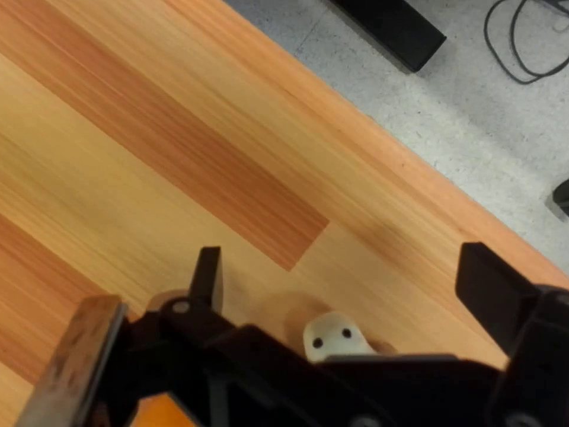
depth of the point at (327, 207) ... 213 mm
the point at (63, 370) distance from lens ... 88 mm
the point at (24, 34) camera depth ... 201 mm
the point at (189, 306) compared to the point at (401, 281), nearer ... the point at (189, 306)
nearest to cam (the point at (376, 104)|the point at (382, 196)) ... the point at (382, 196)
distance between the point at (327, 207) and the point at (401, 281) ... 52 mm
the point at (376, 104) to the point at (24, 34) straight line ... 687 mm
